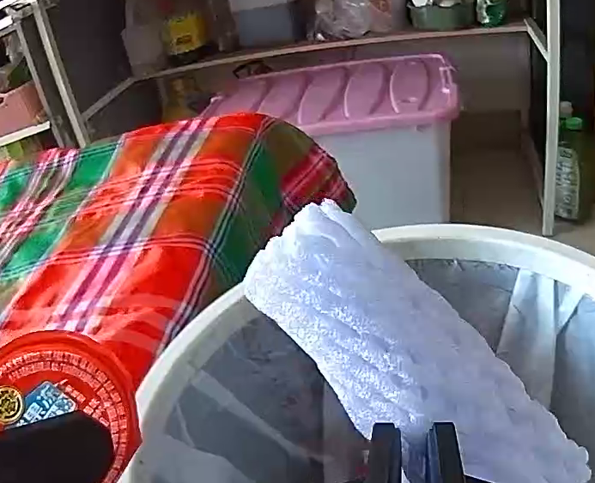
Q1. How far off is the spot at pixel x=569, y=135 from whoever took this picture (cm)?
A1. 92.9 centimeters.

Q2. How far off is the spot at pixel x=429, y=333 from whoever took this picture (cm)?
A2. 12.1 centimeters.

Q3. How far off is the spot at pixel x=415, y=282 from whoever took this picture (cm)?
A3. 13.9 centimeters.

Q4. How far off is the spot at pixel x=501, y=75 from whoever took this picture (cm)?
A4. 123.2 centimeters.

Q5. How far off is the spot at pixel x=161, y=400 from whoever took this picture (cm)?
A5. 21.9 centimeters.

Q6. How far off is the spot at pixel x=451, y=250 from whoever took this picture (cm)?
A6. 26.2 centimeters.

